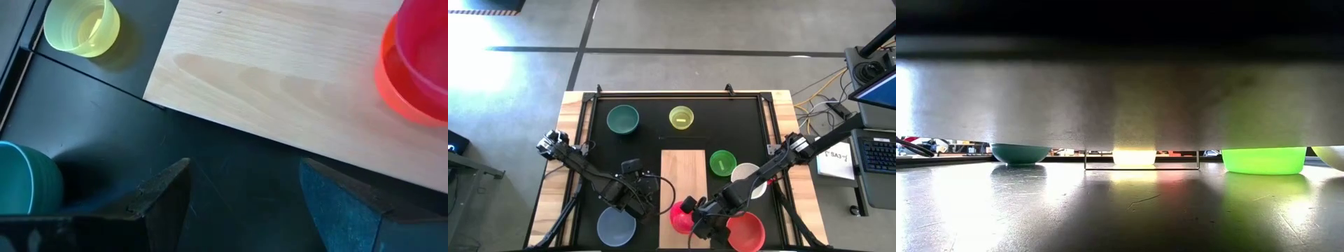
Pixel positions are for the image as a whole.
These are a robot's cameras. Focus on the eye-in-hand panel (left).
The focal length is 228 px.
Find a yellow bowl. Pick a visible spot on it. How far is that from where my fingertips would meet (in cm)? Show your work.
Where the fingertips would meet: pixel (247, 168), depth ≈ 11.0 cm
Yellow bowl: pixel (82, 26), depth ≈ 39.7 cm
Forward = object depth − fingertip depth = 39.7 − 11.0 = 28.7 cm
Right of the fingertips ≈ -26.3 cm
Down from the fingertips ≈ -20.0 cm
Total distance = √(forward² + right² + down²) = √(28.7² + (-26.3)² + (-20.0)²) = 43.8 cm
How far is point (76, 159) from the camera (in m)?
0.362
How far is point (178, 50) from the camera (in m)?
0.288
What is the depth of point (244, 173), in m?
0.286
